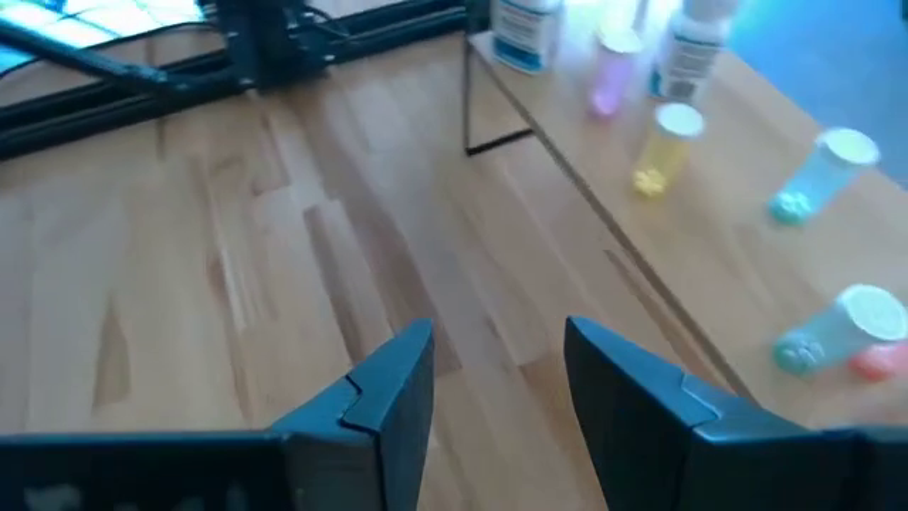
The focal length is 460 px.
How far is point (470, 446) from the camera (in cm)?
37.1
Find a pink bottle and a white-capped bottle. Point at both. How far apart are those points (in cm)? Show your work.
Pink bottle: pixel (619, 41), depth: about 30.2 cm
White-capped bottle: pixel (698, 30), depth: about 31.3 cm
Gap across the image: about 6.0 cm
Depth gap = 31.3 - 30.2 = 1.1 cm
Straight-line distance = sqrt(gap across the image^2 + depth gap^2) = sqrt(6.0^2 + 1.1^2) = 6.1 cm
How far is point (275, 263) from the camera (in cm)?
45.8
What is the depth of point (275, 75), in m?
0.578
